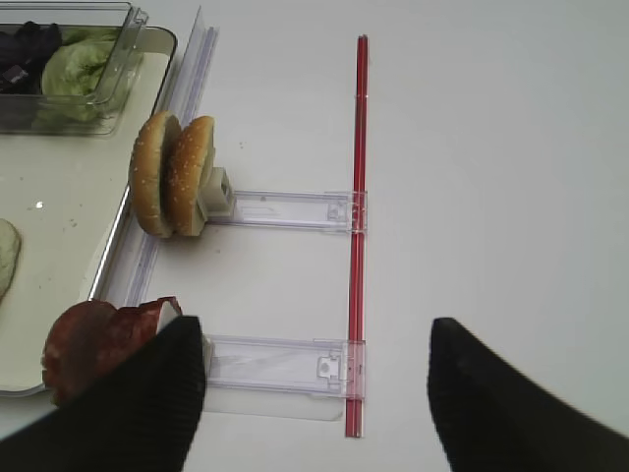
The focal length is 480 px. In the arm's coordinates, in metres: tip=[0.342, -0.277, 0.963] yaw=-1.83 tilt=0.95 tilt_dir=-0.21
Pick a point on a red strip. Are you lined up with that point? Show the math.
Red strip: at (357, 269)
Going straight down, the gripper lands at: (336, 459)
Error right in the image ≈ 0.018 m
Error up in the image ≈ 0.130 m
Image right, in the arm's axes = (cos(yaw), sin(yaw)) = (cos(-1.83), sin(-1.83)) = (-0.256, -0.967)
Image up, in the arm's axes = (-sin(yaw), cos(yaw)) = (0.967, -0.256)
Move = error right × image right + error up × image up = 0.018 × (-0.256, -0.967) + 0.130 × (0.967, -0.256) = (0.121, -0.051) m
Target = tip + move = (0.342, -0.277) + (0.121, -0.051) = (0.463, -0.328) m
Length of the move = √(0.121² + (-0.051)²) = 0.131 m
Lined up (within 0.02 m)? 0.131 ≥ 0.02, so no
